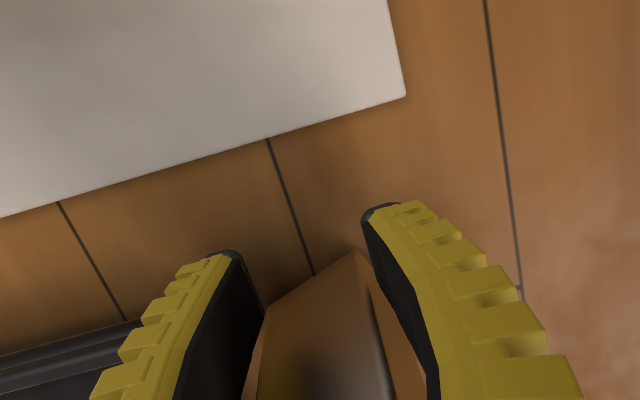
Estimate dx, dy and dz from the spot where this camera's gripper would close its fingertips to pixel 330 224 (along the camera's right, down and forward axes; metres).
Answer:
(0.007, -0.015, 0.021)

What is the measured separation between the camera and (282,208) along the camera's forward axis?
15.6 cm

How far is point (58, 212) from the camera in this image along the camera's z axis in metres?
0.153

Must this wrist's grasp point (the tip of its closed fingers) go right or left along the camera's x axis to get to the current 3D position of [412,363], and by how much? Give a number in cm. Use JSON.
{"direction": "right", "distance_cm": 3.1}

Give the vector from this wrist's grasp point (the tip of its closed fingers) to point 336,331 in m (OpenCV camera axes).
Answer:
(0.008, 0.016, -0.011)

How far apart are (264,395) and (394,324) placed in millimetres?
46

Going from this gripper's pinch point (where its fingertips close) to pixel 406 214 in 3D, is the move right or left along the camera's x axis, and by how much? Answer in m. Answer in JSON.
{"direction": "right", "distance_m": 0.029}

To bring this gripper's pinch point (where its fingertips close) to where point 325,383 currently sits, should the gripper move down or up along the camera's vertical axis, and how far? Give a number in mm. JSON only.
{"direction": "down", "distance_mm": 25}

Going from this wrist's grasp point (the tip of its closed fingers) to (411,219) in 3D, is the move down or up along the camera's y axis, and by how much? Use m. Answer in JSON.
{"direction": "up", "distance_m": 0.018}

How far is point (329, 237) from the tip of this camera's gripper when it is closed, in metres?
0.026

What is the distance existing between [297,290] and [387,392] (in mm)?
72

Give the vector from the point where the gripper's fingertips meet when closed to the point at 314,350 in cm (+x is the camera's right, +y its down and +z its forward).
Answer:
(0.1, 2.2, -1.1)

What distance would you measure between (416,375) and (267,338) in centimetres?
5.5

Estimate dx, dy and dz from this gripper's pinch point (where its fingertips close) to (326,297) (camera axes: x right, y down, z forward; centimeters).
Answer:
(0.5, 1.0, 0.8)

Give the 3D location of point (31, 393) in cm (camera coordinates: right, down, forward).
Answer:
(-11.1, 7.5, 16.1)

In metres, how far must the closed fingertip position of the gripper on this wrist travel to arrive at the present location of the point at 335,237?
0.026

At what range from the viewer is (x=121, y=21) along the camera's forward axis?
0.128 metres

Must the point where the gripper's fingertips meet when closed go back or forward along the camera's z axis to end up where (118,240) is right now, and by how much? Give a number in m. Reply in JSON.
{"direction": "forward", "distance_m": 0.020}

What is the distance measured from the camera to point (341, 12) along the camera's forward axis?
0.129 m

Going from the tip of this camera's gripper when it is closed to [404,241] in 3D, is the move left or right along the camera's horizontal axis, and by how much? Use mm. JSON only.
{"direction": "right", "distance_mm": 25}
